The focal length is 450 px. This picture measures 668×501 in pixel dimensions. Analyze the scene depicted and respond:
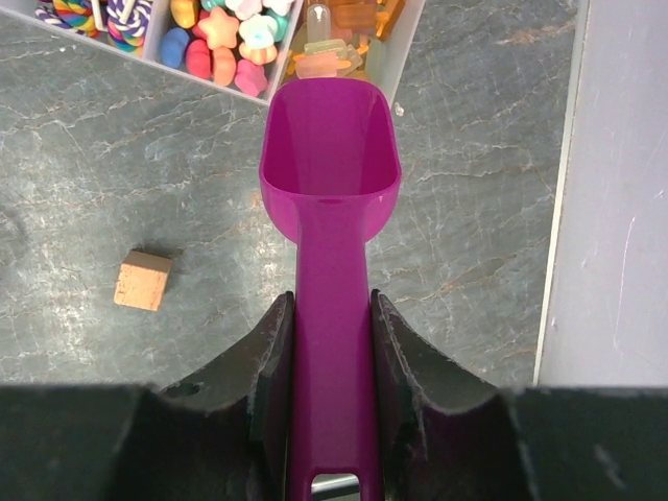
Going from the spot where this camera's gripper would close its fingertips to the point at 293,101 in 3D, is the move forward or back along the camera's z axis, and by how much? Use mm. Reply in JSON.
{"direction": "forward", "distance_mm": 19}

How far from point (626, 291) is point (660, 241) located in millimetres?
57

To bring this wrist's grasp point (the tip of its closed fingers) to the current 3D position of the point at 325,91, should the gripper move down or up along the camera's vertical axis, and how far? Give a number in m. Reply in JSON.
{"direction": "up", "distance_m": 0.077}

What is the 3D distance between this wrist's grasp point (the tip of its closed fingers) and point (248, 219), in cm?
20.6

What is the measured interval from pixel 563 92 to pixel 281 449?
0.382 m

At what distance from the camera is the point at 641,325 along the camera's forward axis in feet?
1.224

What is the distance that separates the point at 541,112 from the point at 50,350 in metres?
0.427

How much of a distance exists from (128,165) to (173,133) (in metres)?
0.038

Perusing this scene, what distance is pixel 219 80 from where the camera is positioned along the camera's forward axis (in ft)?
0.933

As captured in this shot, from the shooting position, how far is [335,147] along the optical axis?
16.4 cm

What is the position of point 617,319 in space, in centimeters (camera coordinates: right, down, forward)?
(25.5, 6.2, 40.0)

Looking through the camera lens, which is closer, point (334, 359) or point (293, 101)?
point (334, 359)

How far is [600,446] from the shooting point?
3.1 cm

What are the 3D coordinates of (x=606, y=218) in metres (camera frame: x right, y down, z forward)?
(0.247, -0.029, 0.402)

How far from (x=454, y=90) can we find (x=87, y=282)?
31.0 centimetres

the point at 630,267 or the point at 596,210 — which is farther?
the point at 596,210

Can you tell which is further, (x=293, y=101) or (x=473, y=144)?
(x=473, y=144)

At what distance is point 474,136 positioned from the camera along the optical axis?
1.189 ft

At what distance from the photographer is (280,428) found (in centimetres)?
9.2

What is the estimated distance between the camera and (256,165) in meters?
0.330

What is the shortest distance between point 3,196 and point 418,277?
310 mm

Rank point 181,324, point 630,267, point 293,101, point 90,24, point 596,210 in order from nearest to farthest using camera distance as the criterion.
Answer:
point 293,101
point 90,24
point 181,324
point 630,267
point 596,210

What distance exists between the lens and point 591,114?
381mm

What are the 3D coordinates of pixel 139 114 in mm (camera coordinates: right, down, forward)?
(-131, -92, 304)

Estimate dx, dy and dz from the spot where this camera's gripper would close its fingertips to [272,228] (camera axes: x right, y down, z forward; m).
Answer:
(-0.047, -0.034, 0.197)

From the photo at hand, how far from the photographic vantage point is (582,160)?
391 mm

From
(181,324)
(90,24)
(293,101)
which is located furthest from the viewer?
(181,324)
